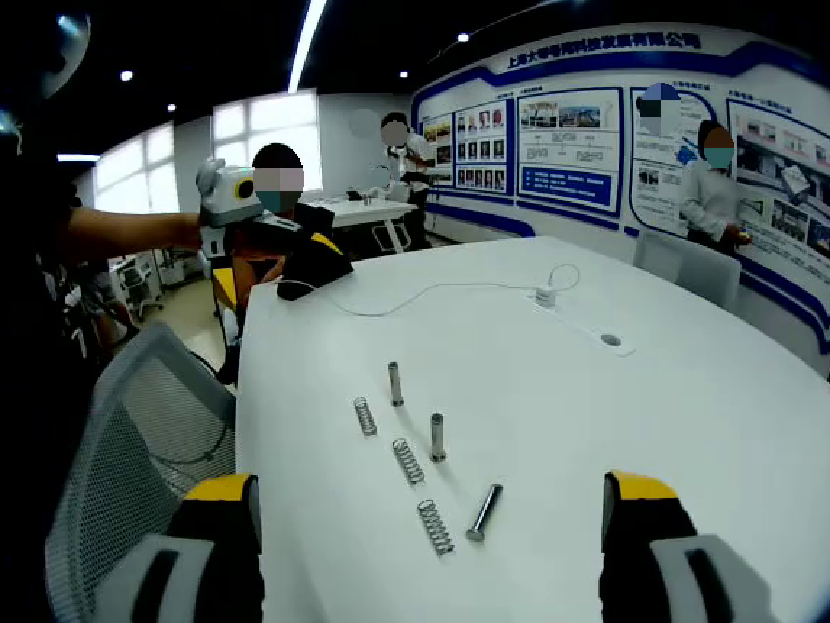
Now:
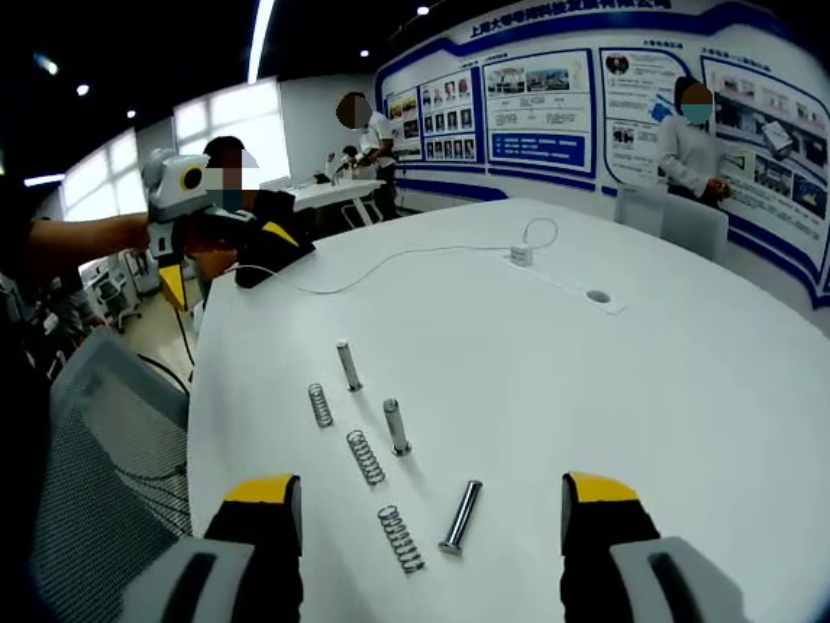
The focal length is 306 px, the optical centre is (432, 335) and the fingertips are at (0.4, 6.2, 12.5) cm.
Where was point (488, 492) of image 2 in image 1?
[507, 493]
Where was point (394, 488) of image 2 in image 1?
[431, 487]
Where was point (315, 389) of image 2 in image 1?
[360, 401]
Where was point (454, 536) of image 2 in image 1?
[477, 527]
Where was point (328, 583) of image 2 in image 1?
[373, 561]
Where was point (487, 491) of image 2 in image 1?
[506, 493]
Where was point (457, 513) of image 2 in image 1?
[481, 509]
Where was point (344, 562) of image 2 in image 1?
[386, 544]
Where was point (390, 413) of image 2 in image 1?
[435, 425]
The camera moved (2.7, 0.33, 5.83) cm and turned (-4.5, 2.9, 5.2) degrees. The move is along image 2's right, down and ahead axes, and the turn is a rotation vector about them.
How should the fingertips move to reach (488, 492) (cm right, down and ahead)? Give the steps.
Match in image 1: (507, 493)
Lens distortion: too large to triangulate
Estimated depth ≈ 20.7 cm
Right of the camera ≈ 4.2 cm
Down from the camera ≈ 11.8 cm
Offset = (right, down, depth) - fingertips = (4.2, 11.8, 20.7) - (0.4, 6.2, 12.5) = (3.8, 5.6, 8.2) cm
Would closing now pinch that exact spot? no
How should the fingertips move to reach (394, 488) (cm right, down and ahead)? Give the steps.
Match in image 1: (431, 487)
Lens distortion: too large to triangulate
Estimated depth ≈ 21.5 cm
Right of the camera ≈ -2.9 cm
Down from the camera ≈ 11.8 cm
Offset = (right, down, depth) - fingertips = (-2.9, 11.8, 21.5) - (0.4, 6.2, 12.5) = (-3.3, 5.6, 9.0) cm
Would closing now pinch that exact spot? no
